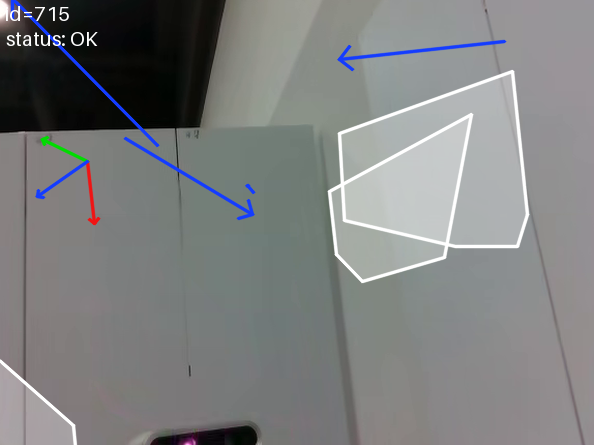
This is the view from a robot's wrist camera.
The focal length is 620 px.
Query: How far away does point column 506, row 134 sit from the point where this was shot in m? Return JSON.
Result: {"value_m": 0.813}
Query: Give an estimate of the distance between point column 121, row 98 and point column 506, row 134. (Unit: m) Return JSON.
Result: {"value_m": 4.389}
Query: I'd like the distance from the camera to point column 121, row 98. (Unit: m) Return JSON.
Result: {"value_m": 4.813}
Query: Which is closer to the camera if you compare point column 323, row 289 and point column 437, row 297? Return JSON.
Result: {"value": "point column 437, row 297"}
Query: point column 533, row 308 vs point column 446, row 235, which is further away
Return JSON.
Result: {"value": "point column 446, row 235"}
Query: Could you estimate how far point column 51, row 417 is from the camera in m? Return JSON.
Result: {"value_m": 1.311}
